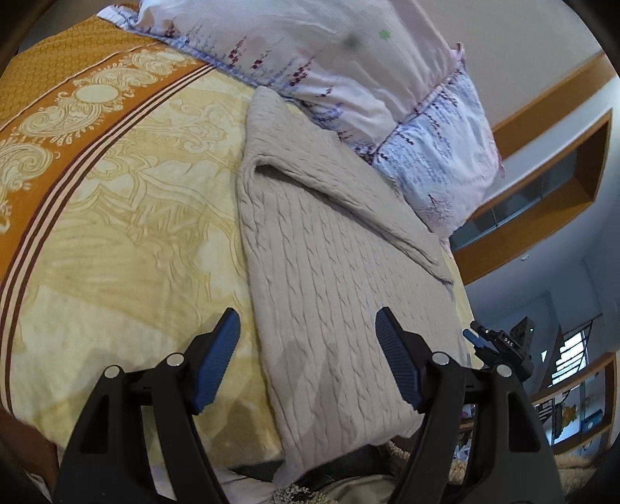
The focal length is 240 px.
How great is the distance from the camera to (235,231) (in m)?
0.15

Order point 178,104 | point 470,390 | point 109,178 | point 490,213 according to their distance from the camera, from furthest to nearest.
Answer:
1. point 490,213
2. point 178,104
3. point 109,178
4. point 470,390

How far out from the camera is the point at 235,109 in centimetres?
22.9

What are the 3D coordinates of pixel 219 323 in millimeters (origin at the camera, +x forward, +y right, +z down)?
(95, -39, 30)

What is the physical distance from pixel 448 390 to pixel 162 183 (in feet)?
0.56

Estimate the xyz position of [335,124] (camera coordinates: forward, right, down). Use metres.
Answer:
(0.366, 0.045, -0.221)

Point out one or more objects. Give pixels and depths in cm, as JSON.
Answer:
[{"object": "sweater", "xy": [333, 279], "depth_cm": 18.8}, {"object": "pillows", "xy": [349, 70], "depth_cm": 29.5}, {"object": "sleeve", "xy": [349, 186], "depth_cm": 26.8}]

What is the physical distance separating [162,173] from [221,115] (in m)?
0.12

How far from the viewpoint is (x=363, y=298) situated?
0.677 feet

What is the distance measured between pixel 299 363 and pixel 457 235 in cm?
191.5

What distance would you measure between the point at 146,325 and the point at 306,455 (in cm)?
10.8

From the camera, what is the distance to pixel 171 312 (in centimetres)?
9.6

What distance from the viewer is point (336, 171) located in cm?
27.4

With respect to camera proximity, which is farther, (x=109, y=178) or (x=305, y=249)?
(x=305, y=249)

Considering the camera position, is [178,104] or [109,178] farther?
[178,104]

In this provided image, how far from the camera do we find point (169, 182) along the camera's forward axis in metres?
0.12

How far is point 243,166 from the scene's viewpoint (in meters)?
0.17

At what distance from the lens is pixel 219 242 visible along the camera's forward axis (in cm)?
13.8
